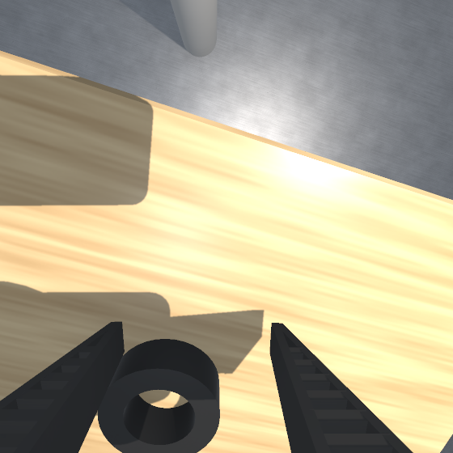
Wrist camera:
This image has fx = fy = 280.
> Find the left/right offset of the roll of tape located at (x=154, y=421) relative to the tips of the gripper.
left 0.023 m
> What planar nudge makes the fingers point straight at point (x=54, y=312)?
left 0.067 m and up 0.006 m
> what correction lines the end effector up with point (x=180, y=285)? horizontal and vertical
left 0.008 m and up 0.019 m
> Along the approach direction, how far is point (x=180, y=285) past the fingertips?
0.012 m
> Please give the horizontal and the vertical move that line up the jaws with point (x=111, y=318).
left 0.041 m and up 0.002 m
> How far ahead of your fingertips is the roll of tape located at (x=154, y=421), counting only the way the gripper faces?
0.006 m
